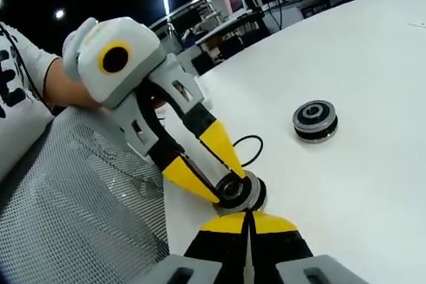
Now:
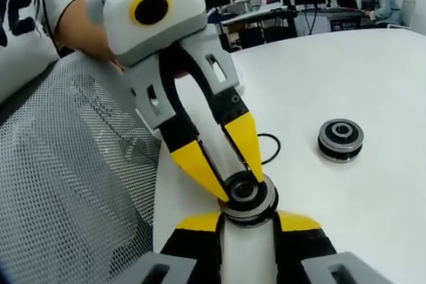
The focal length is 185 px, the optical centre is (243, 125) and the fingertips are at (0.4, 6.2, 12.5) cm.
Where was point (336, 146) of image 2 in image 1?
[310, 128]
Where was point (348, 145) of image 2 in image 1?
[322, 122]
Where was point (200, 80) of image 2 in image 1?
[173, 104]
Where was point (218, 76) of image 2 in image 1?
[186, 97]
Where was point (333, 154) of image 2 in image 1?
[309, 136]
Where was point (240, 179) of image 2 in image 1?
[227, 180]
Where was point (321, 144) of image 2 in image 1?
[296, 129]
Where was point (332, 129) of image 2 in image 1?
[303, 113]
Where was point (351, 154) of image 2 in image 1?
[329, 131]
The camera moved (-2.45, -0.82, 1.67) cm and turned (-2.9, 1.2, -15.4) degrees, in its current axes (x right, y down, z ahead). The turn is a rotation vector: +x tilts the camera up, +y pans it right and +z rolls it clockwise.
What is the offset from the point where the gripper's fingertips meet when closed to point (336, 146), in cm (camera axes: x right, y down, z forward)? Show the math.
In image 1: (310, 128)
Lens distortion: too large to triangulate
Depth by eye ≈ 13.6 cm
Right of the camera ≈ 7.6 cm
Down from the camera ≈ 1.7 cm
From the fingertips = (right, down, depth) - fingertips = (7.6, 1.7, 13.6) - (0.4, 6.2, 12.5) = (7.2, -4.5, 1.1) cm
Would the fingertips close on that exact spot? no
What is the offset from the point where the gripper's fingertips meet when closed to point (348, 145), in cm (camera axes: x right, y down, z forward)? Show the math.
In image 1: (322, 122)
Lens distortion: too large to triangulate
Depth by eye ≈ 13.3 cm
Right of the camera ≈ 8.6 cm
Down from the camera ≈ 1.6 cm
From the fingertips = (right, down, depth) - fingertips = (8.6, 1.6, 13.3) - (0.4, 6.2, 12.5) = (8.2, -4.6, 0.8) cm
Would the fingertips close on that exact spot? no
